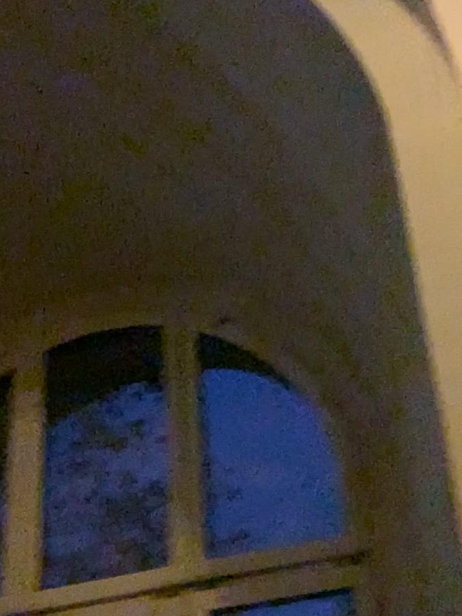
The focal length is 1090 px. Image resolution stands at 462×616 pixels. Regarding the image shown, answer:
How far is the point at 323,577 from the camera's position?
10.1ft

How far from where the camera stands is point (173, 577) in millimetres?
3194

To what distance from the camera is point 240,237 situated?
333cm

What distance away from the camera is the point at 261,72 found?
2.66 m

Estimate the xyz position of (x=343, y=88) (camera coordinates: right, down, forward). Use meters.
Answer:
(0.24, -0.46, 2.29)

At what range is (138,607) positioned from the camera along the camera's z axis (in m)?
3.20

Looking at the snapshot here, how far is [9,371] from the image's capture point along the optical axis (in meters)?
3.80

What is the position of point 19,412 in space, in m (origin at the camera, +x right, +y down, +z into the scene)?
(-0.69, 0.34, 3.64)

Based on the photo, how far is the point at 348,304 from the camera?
9.63ft

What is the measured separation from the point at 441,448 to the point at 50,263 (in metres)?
2.29

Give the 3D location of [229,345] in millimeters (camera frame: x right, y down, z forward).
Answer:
(-1, 129, 3747)

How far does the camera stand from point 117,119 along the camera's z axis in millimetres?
3218

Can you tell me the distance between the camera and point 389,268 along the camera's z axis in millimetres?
2303
